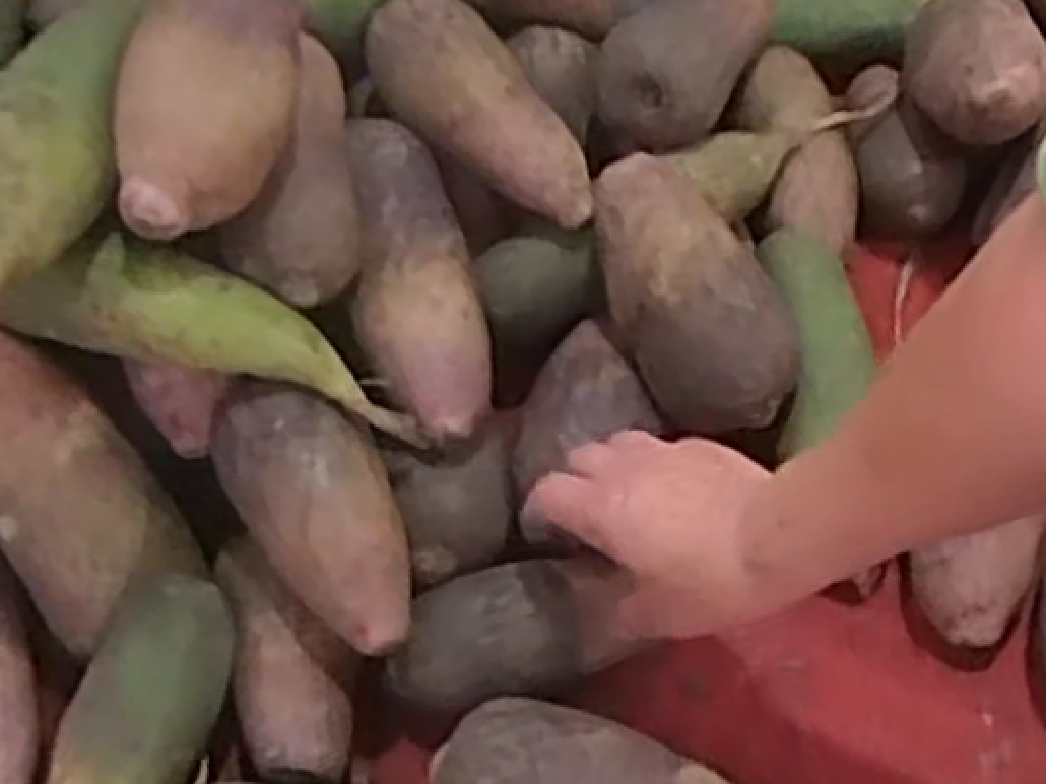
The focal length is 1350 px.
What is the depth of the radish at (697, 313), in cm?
66.0
